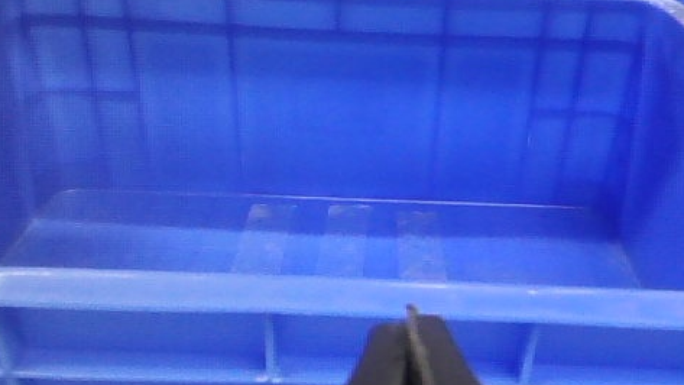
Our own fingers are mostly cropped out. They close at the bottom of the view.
end effector lateral offset to the box at (328, 290): Left: 1.8 cm.
tool tip to the box at (328, 290) along axis: 5.0 cm.
